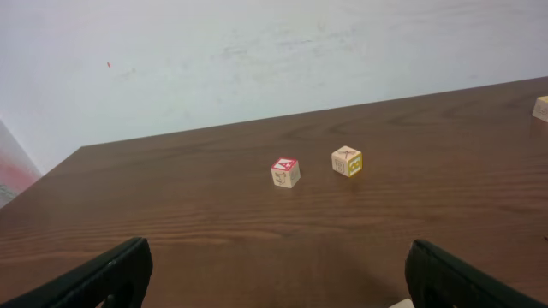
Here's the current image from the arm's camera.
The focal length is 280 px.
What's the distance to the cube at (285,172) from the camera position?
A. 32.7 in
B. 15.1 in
B
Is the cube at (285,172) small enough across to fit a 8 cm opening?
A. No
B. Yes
B
